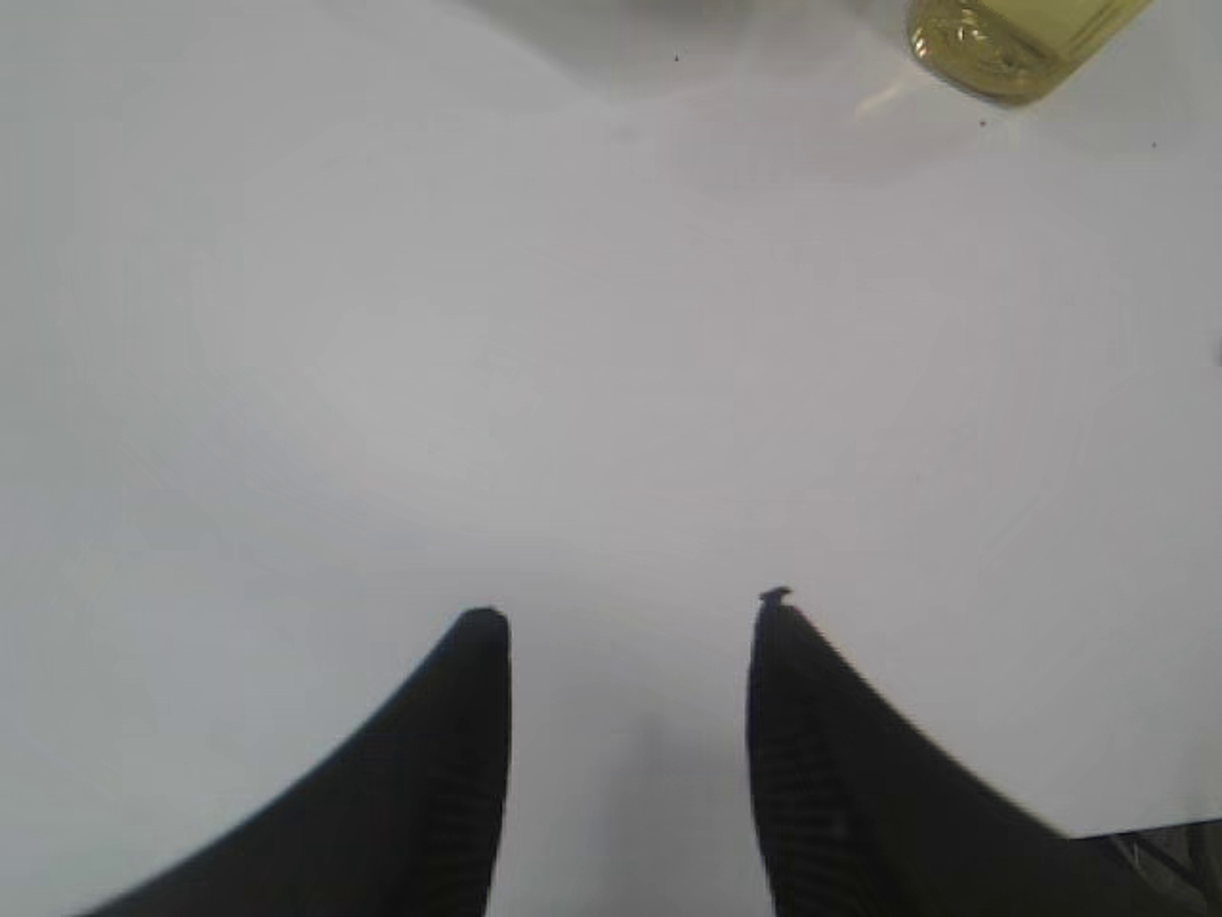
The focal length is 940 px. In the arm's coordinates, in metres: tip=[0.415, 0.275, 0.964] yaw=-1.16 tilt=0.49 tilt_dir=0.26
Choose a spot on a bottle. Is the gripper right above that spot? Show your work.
Bottle: pixel (1007, 48)
Going straight down, the gripper lands at: (572, 588)
Offset right in the picture ≈ 0.148 m
Offset up in the picture ≈ 0.190 m
Picture right, in the arm's axes = (cos(yaw), sin(yaw)) = (cos(-1.16), sin(-1.16)) = (0.399, -0.917)
Picture up, in the arm's axes = (-sin(yaw), cos(yaw)) = (0.917, 0.399)
Move = offset right · picture right + offset up · picture up = 0.148 · (0.399, -0.917) + 0.190 · (0.917, 0.399) = (0.233, -0.060) m
Goal = tip + move = (0.415, 0.275) + (0.233, -0.060) = (0.648, 0.215) m
Length of the move = √(0.233² + (-0.060)²) = 0.241 m
Lined up (within 0.02 m)? 0.241 ≥ 0.02, so no
